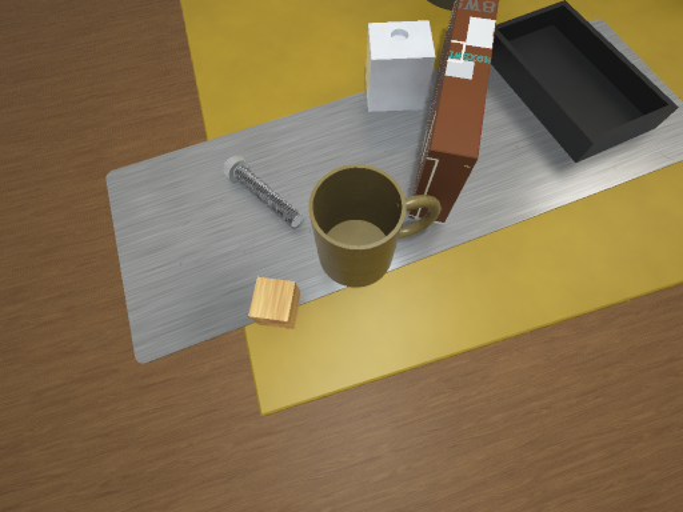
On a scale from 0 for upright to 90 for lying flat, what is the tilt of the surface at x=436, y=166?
0 degrees
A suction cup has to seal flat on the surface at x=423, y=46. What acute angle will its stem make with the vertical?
0 degrees
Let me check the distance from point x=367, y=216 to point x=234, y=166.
14 cm
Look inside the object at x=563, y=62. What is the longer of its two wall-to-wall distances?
17 cm
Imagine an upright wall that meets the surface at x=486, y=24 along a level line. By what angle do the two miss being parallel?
90 degrees
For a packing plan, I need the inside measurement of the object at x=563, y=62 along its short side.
9 cm
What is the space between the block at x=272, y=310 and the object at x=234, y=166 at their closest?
6 cm
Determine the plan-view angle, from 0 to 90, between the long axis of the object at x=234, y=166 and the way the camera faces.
44 degrees
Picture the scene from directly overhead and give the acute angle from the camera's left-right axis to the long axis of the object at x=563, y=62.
65 degrees
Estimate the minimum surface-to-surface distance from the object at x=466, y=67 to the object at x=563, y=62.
1 cm
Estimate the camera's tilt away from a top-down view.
22 degrees
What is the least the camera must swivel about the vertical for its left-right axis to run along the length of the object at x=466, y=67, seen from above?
76 degrees
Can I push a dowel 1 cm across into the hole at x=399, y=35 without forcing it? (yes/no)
yes
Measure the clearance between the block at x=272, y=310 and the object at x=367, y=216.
3 cm
